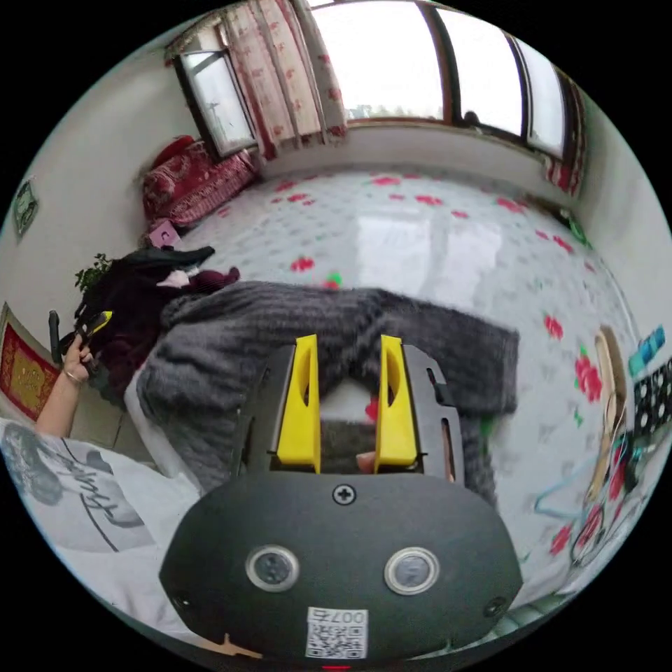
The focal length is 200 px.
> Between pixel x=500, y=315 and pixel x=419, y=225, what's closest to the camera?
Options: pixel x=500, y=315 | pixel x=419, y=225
pixel x=500, y=315
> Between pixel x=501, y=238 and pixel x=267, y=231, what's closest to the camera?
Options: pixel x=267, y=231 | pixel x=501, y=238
pixel x=501, y=238
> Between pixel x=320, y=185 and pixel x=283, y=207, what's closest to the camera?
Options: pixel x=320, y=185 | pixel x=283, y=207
pixel x=283, y=207
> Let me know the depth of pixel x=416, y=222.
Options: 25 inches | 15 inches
25 inches
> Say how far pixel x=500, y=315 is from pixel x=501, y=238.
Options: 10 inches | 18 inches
18 inches
